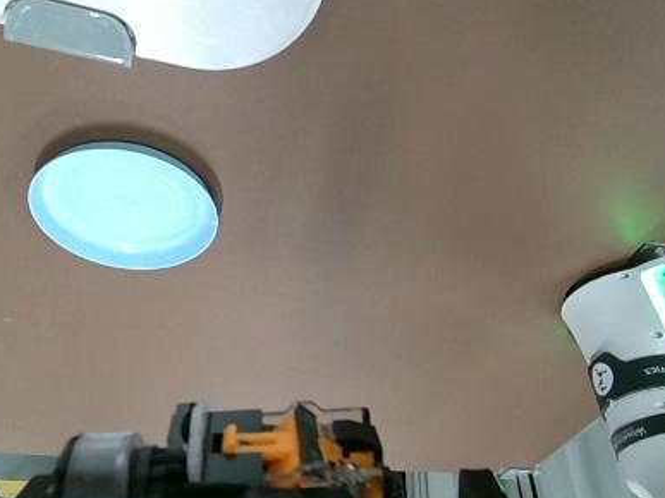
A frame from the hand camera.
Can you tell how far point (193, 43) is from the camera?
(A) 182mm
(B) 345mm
B
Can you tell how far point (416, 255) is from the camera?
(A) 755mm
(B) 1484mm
A
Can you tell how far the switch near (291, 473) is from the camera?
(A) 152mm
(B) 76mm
A
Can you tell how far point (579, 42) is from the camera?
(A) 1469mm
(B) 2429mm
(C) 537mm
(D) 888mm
C
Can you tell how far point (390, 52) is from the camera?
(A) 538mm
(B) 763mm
A
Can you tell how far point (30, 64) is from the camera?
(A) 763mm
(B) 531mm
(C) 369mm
B
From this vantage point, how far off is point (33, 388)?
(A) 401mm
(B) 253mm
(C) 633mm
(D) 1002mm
D
